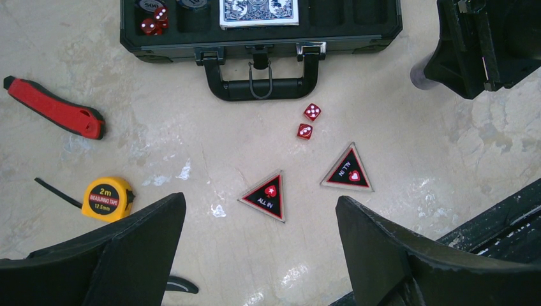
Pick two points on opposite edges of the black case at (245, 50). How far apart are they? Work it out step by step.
Real size ~ 31.3 cm
Opposite edges: (129, 50), (380, 50)
Apparent size = 380 - 129 = 251 px
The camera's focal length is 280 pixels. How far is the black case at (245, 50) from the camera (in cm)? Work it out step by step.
Depth = focal length * real size / apparent size = 280 * 31.3 / 251 = 34.9 cm
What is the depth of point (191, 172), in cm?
37.1
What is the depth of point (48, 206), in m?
0.373
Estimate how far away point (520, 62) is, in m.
0.224
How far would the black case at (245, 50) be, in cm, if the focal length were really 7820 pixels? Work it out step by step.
Depth = focal length * real size / apparent size = 7820 * 31.3 / 251 = 975.2 cm
